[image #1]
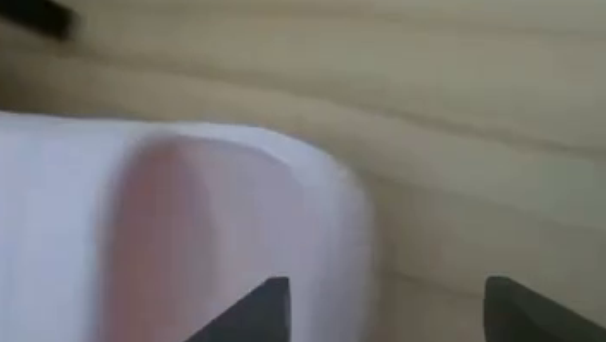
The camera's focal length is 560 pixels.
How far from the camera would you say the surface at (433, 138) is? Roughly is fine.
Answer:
136 mm.
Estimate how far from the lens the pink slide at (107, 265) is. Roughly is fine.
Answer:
The camera is 133 mm from the pink slide at (107, 265).
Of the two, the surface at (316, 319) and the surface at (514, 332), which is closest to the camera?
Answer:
The surface at (514, 332) is in front.
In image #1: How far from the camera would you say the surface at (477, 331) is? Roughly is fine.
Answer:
127 mm, roughly.
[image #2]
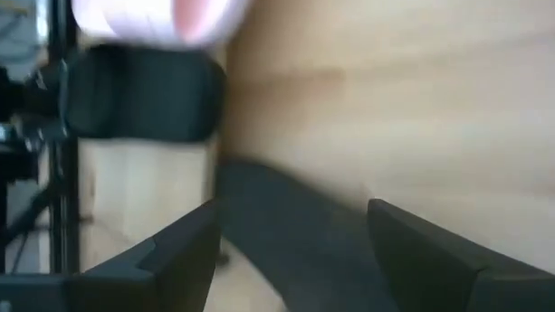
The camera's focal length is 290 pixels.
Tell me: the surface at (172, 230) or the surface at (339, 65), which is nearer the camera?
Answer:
The closer one is the surface at (172, 230).
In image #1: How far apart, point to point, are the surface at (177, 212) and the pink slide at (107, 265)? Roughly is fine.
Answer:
I'd say 22 mm.
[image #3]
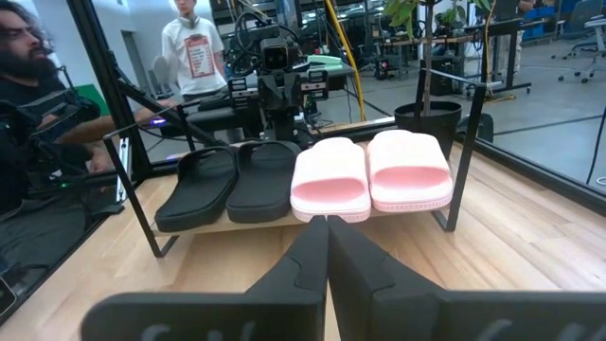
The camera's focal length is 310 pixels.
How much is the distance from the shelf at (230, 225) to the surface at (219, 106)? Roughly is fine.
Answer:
I'd say 845 mm.
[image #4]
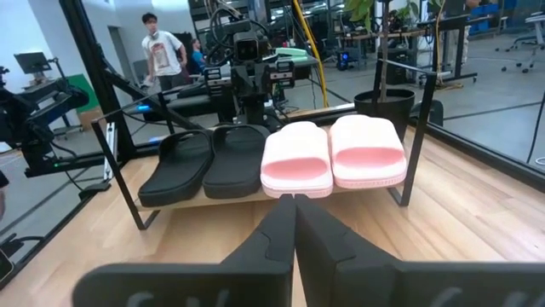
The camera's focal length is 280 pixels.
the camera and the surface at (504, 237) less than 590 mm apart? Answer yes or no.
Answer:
Yes.
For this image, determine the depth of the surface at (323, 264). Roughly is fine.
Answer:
71 mm from the camera.
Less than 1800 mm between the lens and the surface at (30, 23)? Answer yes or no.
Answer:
No.
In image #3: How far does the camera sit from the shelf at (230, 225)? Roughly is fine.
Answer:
It's about 397 mm away.
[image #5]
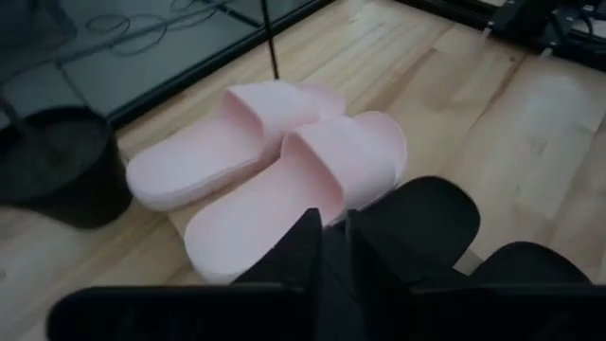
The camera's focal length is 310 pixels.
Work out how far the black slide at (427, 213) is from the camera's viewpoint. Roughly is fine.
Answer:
Approximately 286 mm.
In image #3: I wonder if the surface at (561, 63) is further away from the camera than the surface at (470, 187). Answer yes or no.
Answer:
Yes.
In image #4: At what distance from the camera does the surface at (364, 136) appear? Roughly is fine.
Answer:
I'd estimate 381 mm.
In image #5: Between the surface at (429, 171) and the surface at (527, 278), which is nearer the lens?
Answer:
The surface at (527, 278) sits closer.
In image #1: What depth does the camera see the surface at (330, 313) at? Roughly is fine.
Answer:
Close to 134 mm.
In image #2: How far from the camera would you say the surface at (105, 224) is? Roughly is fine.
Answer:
341 mm or so.
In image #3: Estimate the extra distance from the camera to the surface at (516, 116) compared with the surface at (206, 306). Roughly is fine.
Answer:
I'd say 3446 mm.
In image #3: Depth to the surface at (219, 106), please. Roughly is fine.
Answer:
Approximately 1150 mm.
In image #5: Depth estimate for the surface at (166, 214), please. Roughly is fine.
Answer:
Roughly 359 mm.
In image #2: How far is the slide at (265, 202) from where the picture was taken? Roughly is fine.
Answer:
259 mm from the camera.
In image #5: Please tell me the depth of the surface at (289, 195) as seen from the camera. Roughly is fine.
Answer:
279 mm.
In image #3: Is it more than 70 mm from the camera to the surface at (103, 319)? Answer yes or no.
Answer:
No.
